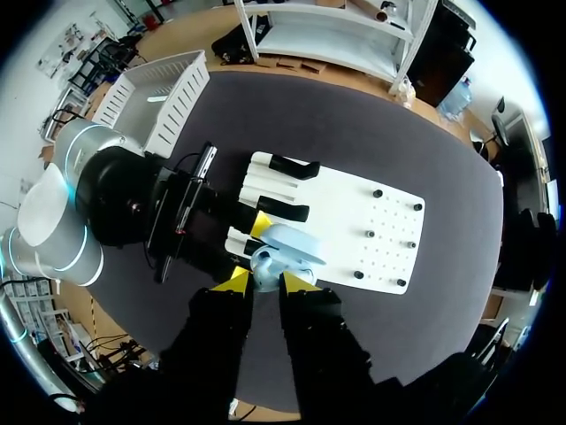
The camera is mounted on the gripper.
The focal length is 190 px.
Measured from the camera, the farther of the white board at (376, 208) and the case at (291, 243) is the white board.
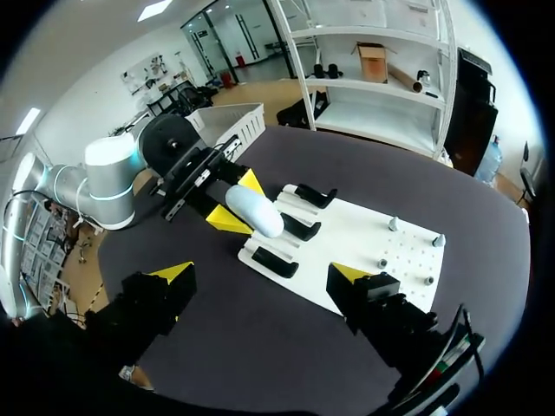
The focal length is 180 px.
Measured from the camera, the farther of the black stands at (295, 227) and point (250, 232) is the black stands at (295, 227).
